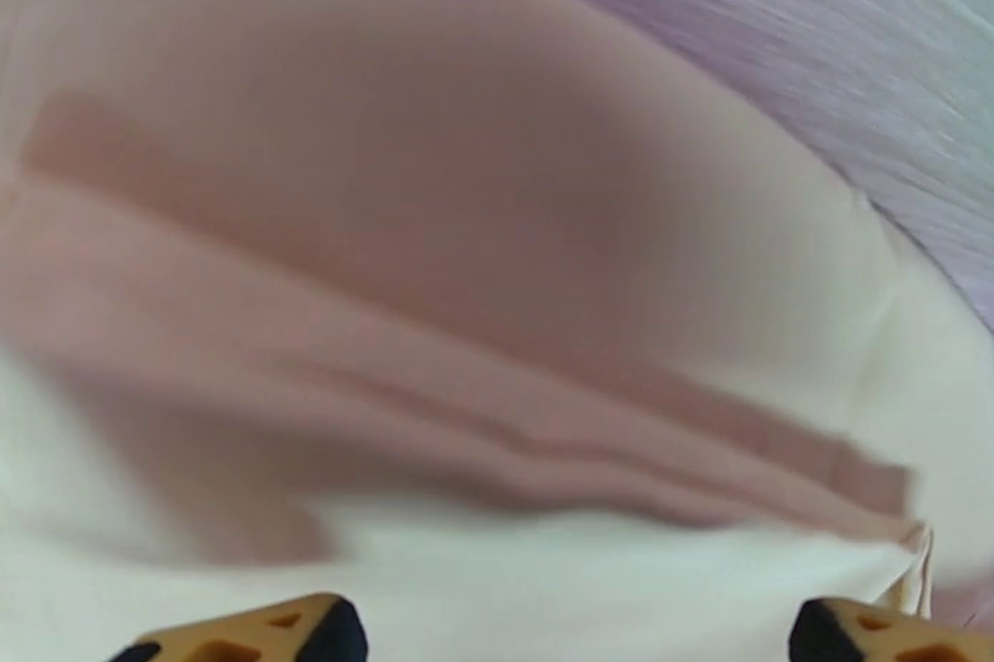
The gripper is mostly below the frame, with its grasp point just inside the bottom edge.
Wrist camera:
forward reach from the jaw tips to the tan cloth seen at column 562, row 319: 0.050 m
